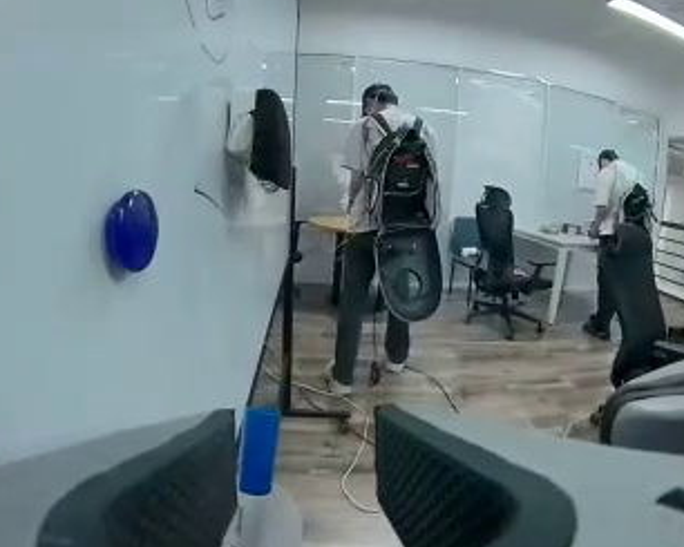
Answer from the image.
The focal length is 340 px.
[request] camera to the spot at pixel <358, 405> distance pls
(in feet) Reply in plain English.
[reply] In this image, the depth of the spot at pixel <358, 405> is roughly 5.6 feet.
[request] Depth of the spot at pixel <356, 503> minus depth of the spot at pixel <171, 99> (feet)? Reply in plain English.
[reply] Relative to the camera, the spot at pixel <356, 503> is deeper than the spot at pixel <171, 99> by 3.3 feet.
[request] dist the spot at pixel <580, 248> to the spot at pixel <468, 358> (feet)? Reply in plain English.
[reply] The spot at pixel <580, 248> and the spot at pixel <468, 358> sit about 4.8 feet from each other.
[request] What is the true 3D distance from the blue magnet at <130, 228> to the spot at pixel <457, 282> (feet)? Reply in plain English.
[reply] The blue magnet at <130, 228> and the spot at pixel <457, 282> sit about 11.4 feet from each other.
